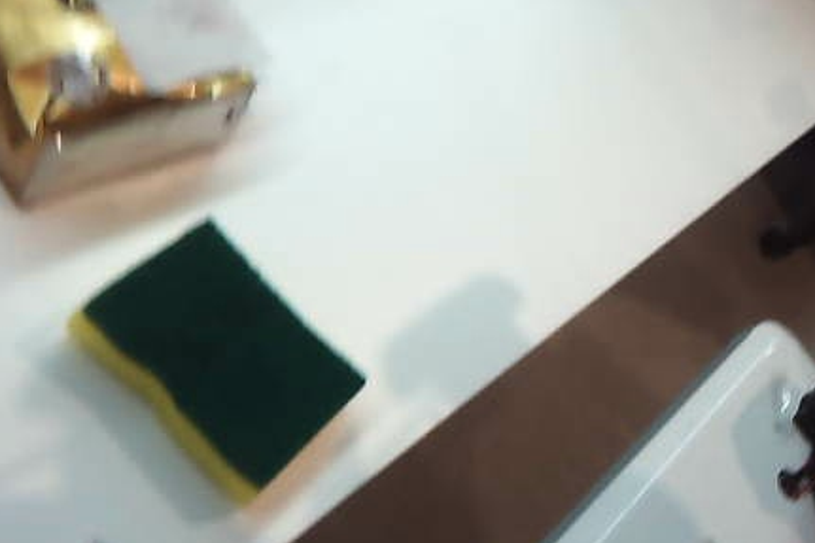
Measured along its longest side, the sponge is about 98 millimeters.
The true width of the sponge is 67 millimeters.
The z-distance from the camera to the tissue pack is 329 millimeters.
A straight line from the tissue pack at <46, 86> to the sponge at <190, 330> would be 108 millimeters long.
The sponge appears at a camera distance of 347 millimeters.
